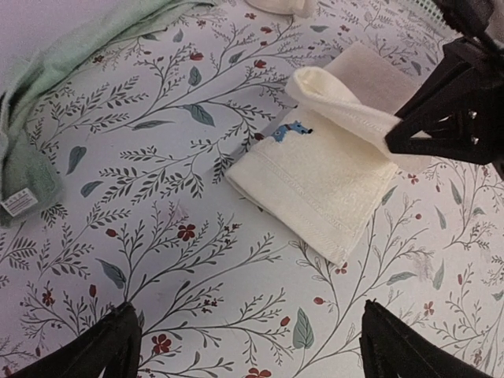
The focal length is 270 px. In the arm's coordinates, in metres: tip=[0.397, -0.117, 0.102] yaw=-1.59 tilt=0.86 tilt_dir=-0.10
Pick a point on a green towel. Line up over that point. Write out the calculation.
Green towel: at (25, 169)
Where the gripper would land: (239, 308)
Error right in the picture ≈ -0.206 m
Error up in the picture ≈ 0.101 m
Picture right, in the arm's axes = (cos(yaw), sin(yaw)) = (cos(-1.59), sin(-1.59)) = (-0.019, -1.000)
Picture up, in the arm's axes = (-sin(yaw), cos(yaw)) = (1.000, -0.019)
Move = error right × picture right + error up × picture up = -0.206 × (-0.019, -1.000) + 0.101 × (1.000, -0.019) = (0.105, 0.204) m
New position = tip + move = (0.397, -0.117) + (0.105, 0.204) = (0.502, 0.087) m
Distance to move = √(0.105² + 0.204²) = 0.229 m
Lined up to begin with (within 0.02 m)? 0.229 ≥ 0.02, so no
